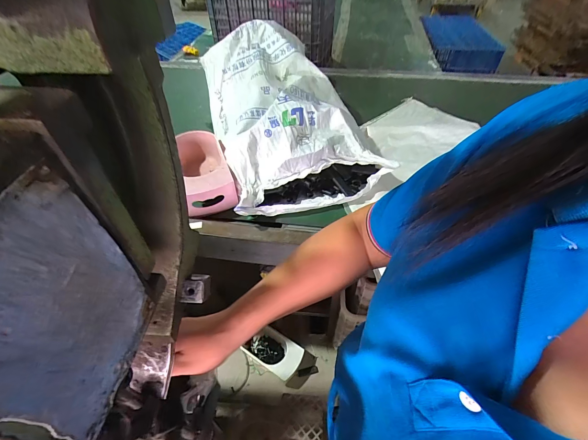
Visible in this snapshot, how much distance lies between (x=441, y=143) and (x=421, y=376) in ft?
3.319

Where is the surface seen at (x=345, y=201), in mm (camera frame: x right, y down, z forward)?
(141, -52, 804)

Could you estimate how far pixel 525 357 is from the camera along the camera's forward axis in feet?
0.489

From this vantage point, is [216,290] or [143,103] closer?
[143,103]

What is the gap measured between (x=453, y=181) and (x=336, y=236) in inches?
7.07

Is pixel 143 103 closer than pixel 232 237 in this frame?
Yes

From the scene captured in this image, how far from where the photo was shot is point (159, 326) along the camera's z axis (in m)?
0.241

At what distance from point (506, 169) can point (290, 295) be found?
0.802 feet

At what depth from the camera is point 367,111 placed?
152.7cm

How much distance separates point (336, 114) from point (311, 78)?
0.389m

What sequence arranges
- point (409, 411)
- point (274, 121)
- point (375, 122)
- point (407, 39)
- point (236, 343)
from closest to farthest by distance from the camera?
point (409, 411) → point (236, 343) → point (274, 121) → point (375, 122) → point (407, 39)

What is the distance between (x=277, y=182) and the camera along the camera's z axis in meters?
0.791

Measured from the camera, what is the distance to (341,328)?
123.1 cm

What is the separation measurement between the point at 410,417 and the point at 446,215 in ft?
0.480

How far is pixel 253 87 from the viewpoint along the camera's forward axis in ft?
3.650

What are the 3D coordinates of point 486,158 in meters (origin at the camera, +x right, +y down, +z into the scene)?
(0.145, -0.047, 0.221)

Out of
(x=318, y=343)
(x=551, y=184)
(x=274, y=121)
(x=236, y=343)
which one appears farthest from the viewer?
(x=318, y=343)

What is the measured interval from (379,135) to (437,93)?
59.8cm

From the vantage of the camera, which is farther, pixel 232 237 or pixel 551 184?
pixel 232 237

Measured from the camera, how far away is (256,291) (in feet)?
1.136

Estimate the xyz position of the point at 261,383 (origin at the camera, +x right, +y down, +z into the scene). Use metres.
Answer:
(-0.141, 0.713, 1.279)

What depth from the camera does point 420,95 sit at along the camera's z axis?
4.732 ft

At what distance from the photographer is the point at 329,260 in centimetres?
37.1
